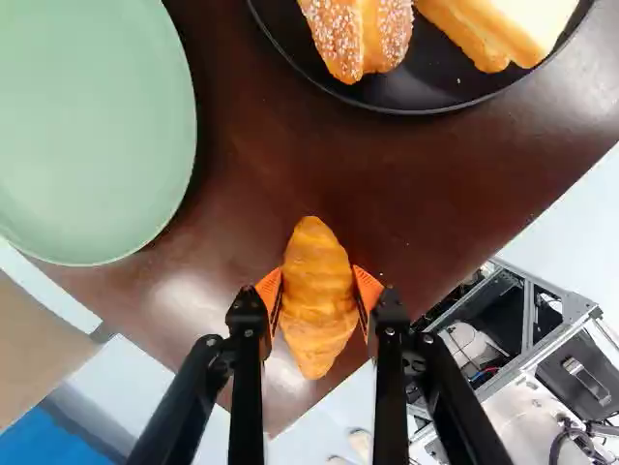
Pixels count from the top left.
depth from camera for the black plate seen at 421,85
16.9 cm
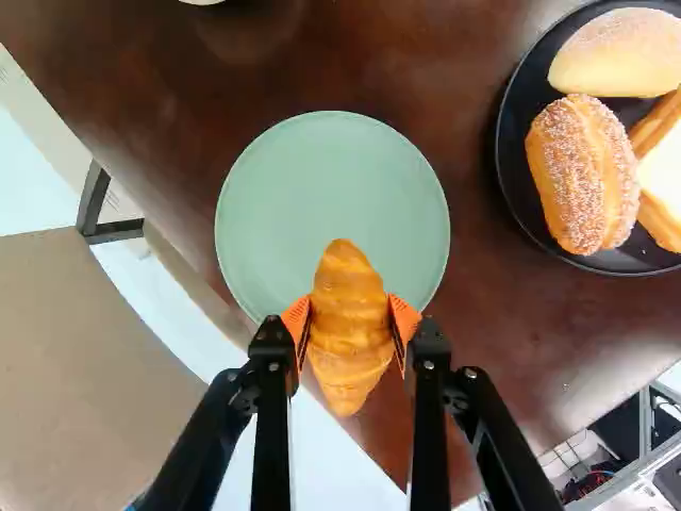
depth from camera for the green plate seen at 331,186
27.6 cm
